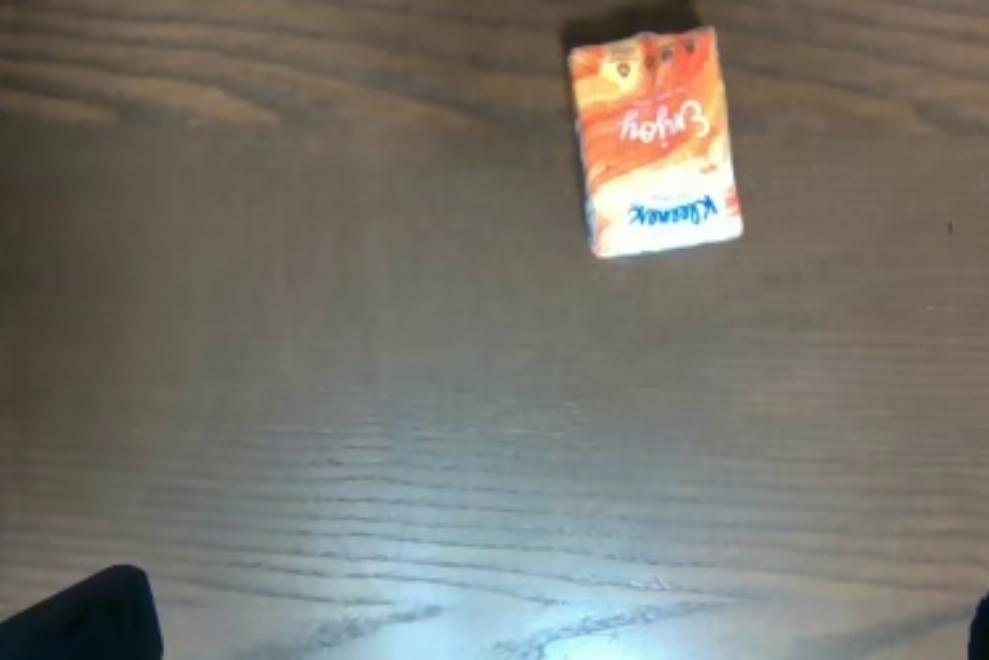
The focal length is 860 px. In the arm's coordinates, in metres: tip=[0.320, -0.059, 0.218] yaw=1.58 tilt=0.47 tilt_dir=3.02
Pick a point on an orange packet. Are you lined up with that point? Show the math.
Orange packet: at (647, 77)
Going straight down, the gripper lands at: (517, 407)
Offset right in the picture ≈ 0.042 m
Offset up in the picture ≈ 0.118 m
Picture right, in the arm's axes = (cos(yaw), sin(yaw)) = (cos(1.58), sin(1.58)) = (-0.009, 1.000)
Picture up, in the arm's axes = (-sin(yaw), cos(yaw)) = (-1.000, -0.009)
Move = offset right × picture right + offset up × picture up = 0.042 × (-0.009, 1.000) + 0.118 × (-1.000, -0.009) = (-0.118, 0.041) m
Goal = tip + move = (0.320, -0.059) + (-0.118, 0.041) = (0.202, -0.018) m
Length of the move = √((-0.118)² + 0.041²) = 0.125 m
Lined up (within 0.02 m)? 0.125 ≥ 0.02, so no
